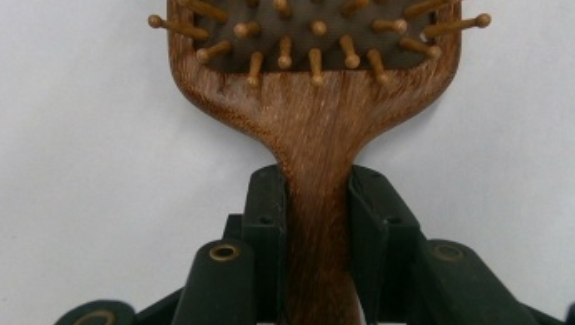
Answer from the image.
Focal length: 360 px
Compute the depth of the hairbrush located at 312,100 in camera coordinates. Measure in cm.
8.6
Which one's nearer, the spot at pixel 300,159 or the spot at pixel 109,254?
spot at pixel 300,159
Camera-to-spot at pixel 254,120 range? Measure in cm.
8.7
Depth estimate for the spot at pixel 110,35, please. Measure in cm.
12.1
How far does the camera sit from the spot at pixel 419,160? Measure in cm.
11.2
